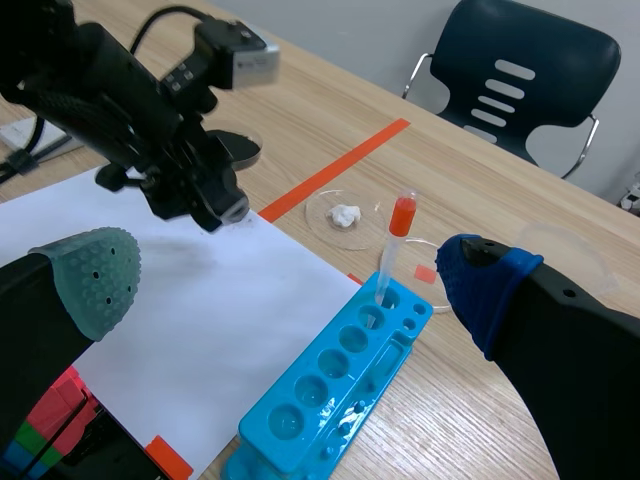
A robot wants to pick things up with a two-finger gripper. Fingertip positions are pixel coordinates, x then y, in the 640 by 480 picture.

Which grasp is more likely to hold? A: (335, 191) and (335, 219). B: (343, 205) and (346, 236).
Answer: B

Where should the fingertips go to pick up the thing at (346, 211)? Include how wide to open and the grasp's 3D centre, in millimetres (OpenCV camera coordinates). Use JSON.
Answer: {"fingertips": [[316, 219], [373, 220]], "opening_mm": 65, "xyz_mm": [21, -19, 426]}

